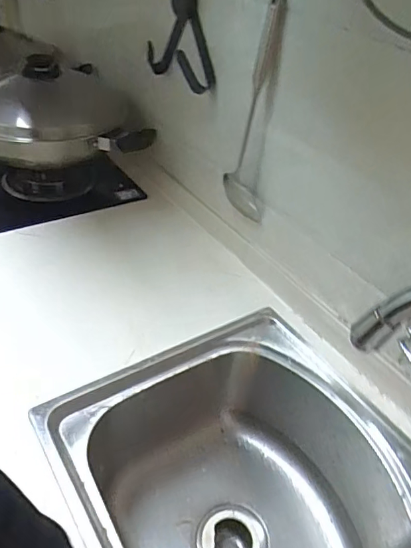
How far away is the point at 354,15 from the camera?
54.9 cm

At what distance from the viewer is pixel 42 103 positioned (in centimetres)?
104.3

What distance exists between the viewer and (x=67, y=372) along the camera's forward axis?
3.552ft

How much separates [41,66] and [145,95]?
0.714ft

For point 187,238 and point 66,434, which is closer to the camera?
point 66,434

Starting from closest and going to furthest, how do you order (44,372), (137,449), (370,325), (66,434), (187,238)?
(370,325), (66,434), (137,449), (187,238), (44,372)

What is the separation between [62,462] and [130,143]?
644 millimetres

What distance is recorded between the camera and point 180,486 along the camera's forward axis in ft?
2.539

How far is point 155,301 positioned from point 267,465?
425 millimetres

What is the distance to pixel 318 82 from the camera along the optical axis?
0.671m

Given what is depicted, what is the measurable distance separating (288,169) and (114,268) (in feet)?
1.444

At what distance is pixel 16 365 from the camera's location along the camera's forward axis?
106.7 centimetres

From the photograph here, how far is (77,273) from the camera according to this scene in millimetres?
1018

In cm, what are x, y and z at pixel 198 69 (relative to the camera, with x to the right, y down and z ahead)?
(-1.6, -46.3, 106.5)

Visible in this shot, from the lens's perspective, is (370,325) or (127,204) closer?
(370,325)

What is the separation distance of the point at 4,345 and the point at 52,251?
0.821 ft

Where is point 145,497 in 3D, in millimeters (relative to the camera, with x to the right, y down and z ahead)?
(-97, 357, 759)

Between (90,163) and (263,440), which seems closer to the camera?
(263,440)

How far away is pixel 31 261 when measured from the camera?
99.5 centimetres

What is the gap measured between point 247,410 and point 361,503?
0.759ft

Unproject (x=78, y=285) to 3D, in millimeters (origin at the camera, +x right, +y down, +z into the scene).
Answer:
(-277, 26, 1033)

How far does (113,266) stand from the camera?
3.326 ft

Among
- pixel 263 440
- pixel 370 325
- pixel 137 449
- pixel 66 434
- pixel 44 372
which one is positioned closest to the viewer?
pixel 370 325
